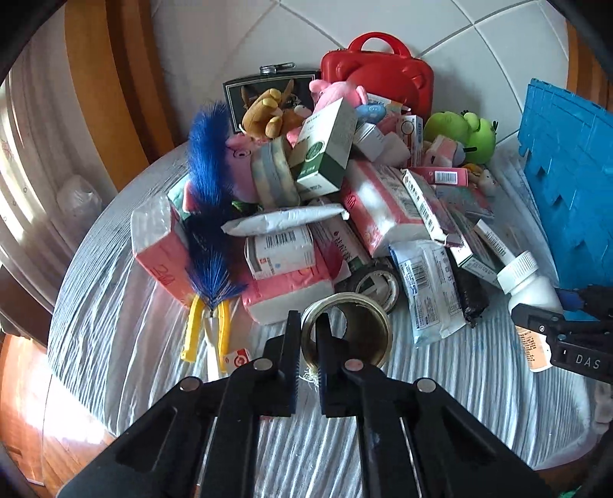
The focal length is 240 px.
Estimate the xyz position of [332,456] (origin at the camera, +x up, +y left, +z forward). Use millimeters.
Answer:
(-172, -24, 151)

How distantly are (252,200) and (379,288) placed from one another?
0.166 m

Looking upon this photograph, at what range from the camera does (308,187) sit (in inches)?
9.52

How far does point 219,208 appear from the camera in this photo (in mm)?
222

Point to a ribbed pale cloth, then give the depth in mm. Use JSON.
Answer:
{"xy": [465, 377], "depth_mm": 178}

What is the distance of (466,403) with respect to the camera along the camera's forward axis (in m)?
0.160

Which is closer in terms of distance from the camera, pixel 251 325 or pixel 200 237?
pixel 200 237

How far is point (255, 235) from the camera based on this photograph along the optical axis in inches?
8.38

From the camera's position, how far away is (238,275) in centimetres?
21.6

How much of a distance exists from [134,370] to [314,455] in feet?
0.728

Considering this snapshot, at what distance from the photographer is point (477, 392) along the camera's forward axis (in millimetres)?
164

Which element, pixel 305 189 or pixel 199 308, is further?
pixel 305 189

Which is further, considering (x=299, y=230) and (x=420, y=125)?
(x=420, y=125)

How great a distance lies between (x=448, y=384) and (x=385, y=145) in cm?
28.6

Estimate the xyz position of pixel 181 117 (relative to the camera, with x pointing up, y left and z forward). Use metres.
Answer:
(0.533, 0.464, 0.679)

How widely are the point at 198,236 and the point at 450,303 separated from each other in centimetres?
26.3

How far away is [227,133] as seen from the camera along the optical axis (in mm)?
272

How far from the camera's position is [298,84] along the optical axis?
49.0cm
